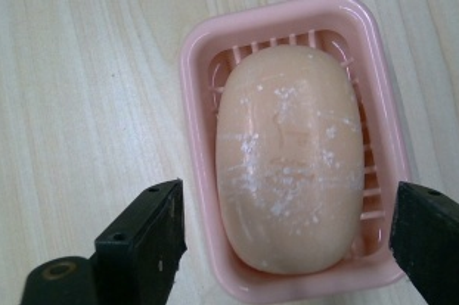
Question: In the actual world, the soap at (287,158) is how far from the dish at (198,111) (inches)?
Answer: about 1.7 inches

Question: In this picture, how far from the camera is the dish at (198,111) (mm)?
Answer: about 132 millimeters

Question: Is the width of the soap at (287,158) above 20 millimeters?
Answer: yes

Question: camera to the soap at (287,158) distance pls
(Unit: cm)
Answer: about 11.7 centimeters

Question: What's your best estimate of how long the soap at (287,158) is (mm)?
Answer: about 90 millimeters

